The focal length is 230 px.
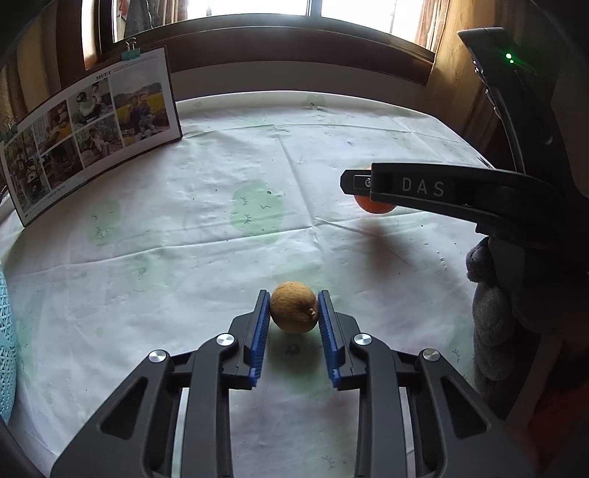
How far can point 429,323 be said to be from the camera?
4.99 inches

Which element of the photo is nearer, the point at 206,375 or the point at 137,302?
the point at 206,375

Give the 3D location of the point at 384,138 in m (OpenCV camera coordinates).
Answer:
(0.139, -0.153, 0.294)

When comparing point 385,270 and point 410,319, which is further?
point 385,270

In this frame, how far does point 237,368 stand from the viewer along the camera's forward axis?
64mm

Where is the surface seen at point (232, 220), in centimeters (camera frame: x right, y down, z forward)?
(-4.6, -1.6, 17.2)

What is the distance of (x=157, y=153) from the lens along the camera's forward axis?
0.767 feet

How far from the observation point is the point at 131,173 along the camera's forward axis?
207mm

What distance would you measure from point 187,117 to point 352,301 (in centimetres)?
35.0

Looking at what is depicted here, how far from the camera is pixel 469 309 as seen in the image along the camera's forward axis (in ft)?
0.433

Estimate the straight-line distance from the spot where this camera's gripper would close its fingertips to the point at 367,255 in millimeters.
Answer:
67

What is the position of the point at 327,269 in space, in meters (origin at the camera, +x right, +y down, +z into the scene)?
(0.024, 0.019, 0.150)

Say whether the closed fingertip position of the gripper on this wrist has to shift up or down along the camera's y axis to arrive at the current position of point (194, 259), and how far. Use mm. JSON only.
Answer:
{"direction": "up", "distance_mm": 22}

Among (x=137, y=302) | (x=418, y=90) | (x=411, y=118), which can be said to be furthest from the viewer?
(x=418, y=90)

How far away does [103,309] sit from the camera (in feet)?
0.370

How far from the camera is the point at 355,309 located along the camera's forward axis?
0.133 meters

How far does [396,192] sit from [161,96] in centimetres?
29.7

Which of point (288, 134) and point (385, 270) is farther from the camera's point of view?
point (288, 134)

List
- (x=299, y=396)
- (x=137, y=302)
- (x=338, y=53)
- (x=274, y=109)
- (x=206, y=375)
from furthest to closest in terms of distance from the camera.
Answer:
(x=338, y=53)
(x=274, y=109)
(x=137, y=302)
(x=299, y=396)
(x=206, y=375)

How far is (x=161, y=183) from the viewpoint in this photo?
7.71 inches

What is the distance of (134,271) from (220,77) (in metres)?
0.590

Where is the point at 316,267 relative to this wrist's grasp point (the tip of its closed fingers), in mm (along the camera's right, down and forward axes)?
(16, -17, 20)

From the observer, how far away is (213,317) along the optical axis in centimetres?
12.3

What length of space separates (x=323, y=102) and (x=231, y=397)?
42.3 cm

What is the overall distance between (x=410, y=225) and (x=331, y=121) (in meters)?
0.217

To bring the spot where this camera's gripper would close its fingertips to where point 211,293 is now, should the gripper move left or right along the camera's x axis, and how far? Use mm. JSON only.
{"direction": "left", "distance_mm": 50}

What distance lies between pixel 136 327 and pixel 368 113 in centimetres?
45.6
